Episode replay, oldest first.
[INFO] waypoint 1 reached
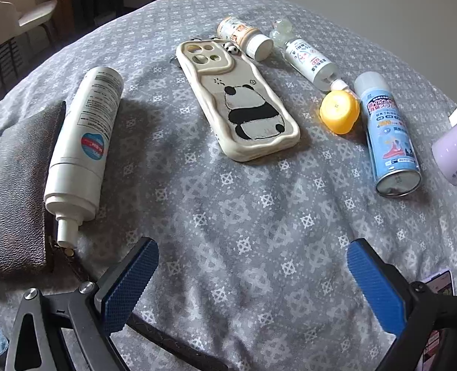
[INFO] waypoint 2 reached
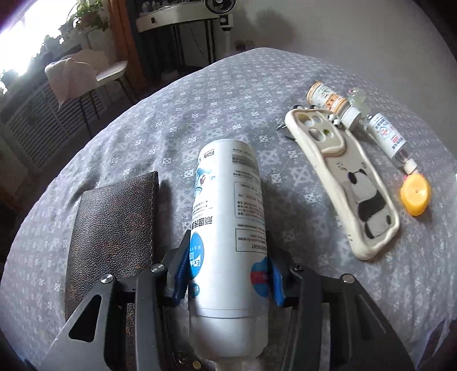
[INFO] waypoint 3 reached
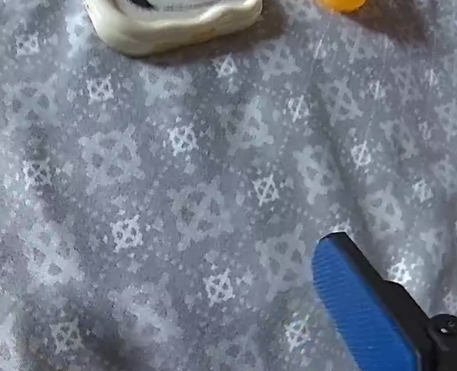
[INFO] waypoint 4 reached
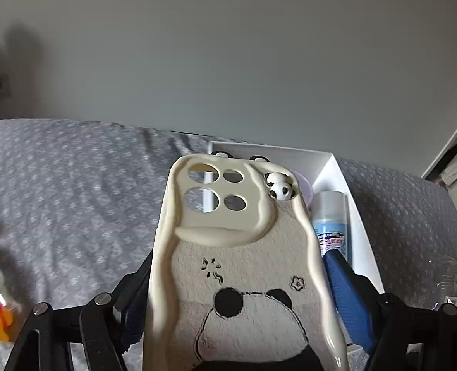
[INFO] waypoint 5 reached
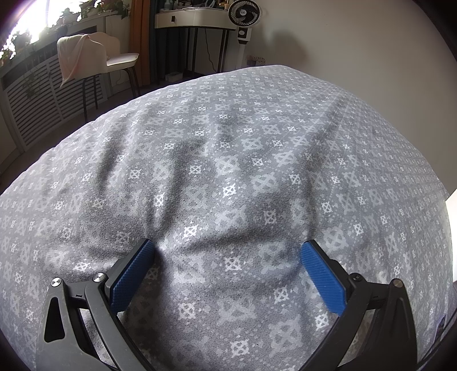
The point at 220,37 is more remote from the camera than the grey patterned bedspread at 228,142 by 852 millimeters.
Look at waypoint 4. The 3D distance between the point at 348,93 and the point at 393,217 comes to 339 millimeters.
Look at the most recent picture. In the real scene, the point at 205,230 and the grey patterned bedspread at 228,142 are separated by 93 millimeters, point to point.
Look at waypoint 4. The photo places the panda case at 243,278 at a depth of 86 millimeters.
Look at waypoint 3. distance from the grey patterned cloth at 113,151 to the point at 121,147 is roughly 3 millimeters
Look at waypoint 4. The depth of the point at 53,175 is 334 millimeters.
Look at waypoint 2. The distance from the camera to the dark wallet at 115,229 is 118 millimeters.
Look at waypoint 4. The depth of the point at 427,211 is 511 millimeters.
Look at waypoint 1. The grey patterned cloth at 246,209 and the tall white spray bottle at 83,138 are 132 millimeters apart.
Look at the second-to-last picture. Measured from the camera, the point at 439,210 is 535 millimeters away.
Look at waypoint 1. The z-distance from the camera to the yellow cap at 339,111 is 209 millimeters.
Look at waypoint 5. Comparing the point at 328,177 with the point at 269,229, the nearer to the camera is the point at 269,229.
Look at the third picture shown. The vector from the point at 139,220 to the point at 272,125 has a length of 66 millimeters.
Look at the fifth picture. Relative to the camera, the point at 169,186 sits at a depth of 129 millimeters.
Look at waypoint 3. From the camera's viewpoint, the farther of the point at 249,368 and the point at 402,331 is the point at 249,368.
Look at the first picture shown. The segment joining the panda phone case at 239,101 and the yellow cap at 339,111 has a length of 106 millimeters.
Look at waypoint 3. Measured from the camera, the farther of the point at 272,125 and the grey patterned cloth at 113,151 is the point at 272,125.
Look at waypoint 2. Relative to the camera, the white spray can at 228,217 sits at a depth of 83 millimeters.
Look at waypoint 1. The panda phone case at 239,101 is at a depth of 203 millimeters.
